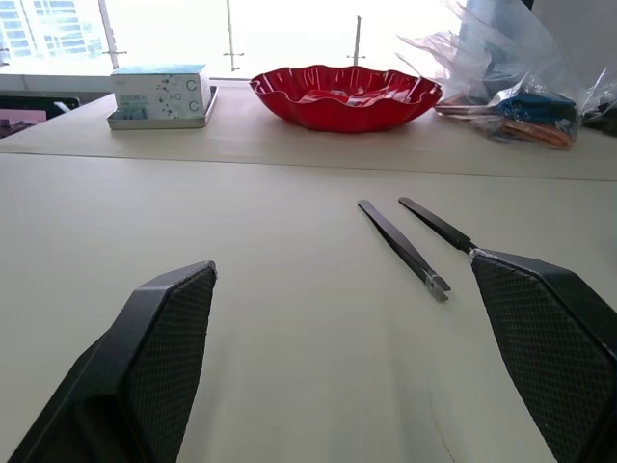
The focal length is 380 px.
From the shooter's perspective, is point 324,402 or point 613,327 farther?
point 324,402

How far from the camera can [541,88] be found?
0.45 metres

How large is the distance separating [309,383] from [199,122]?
375 mm

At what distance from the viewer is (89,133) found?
436mm

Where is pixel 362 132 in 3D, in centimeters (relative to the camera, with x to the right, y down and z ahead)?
(6.3, -11.4, 44.8)

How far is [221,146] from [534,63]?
1.305ft

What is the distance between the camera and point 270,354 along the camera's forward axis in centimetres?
16.2

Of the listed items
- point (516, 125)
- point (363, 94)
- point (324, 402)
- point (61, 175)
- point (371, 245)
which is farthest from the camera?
point (363, 94)

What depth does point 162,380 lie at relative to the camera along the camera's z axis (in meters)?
0.07

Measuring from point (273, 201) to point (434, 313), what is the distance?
0.15 meters

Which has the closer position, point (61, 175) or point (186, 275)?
point (186, 275)

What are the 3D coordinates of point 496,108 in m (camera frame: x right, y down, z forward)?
(0.226, -0.145, 0.451)

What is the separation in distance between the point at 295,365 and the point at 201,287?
0.268ft

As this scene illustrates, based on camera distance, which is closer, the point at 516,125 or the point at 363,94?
the point at 516,125

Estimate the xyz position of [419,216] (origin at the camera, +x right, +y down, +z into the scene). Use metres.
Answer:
(0.078, -0.009, 0.267)

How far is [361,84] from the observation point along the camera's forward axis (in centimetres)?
58.1

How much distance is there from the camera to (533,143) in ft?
1.42

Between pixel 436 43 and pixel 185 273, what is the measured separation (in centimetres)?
54.3

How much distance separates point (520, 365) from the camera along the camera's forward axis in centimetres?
8.0

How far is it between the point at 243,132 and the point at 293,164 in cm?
12.3

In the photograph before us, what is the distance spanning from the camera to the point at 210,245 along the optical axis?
23.1cm

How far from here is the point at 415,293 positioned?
7.80 inches

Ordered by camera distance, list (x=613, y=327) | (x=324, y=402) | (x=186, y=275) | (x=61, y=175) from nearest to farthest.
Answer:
1. (x=613, y=327)
2. (x=186, y=275)
3. (x=324, y=402)
4. (x=61, y=175)
